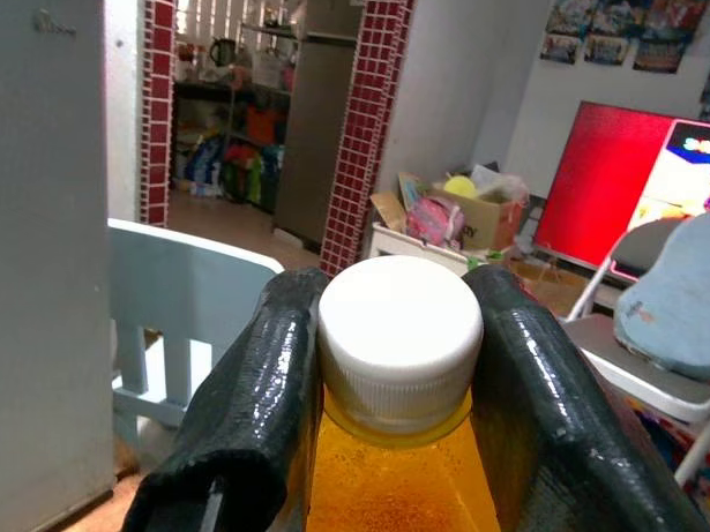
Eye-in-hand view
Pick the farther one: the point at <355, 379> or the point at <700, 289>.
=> point at <700, 289>
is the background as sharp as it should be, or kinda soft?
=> The background looks a bit soft and grainy, though the room is still readable.
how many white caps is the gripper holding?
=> There is one white cap between the gripper fingers.
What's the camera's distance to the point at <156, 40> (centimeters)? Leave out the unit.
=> 105.6
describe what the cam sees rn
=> Two black gripper fingers hold a white ribbed cap above something orange-yellow, in a home with a folding chair, a cluttered box, a bright red screen and a doorway edged in red tiles.
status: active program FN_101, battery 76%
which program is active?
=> The active program is FN_101.
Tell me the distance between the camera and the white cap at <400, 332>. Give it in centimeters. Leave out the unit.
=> 7.3
